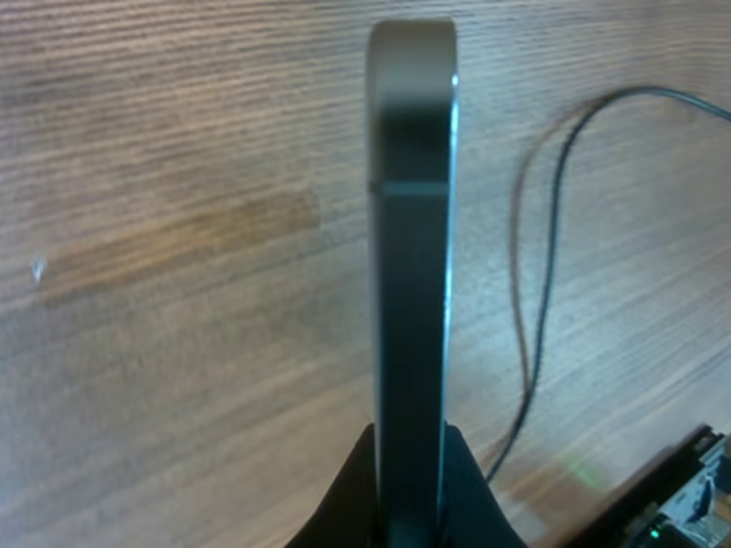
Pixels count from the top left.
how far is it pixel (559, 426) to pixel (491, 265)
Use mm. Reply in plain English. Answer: I'd say 158 mm.
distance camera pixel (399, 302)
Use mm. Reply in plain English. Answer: I'd estimate 55 mm.
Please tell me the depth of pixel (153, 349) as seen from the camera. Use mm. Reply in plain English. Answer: Pixel (153, 349) sits about 174 mm away.
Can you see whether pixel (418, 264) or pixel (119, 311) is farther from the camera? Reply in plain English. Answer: Pixel (119, 311) is further.
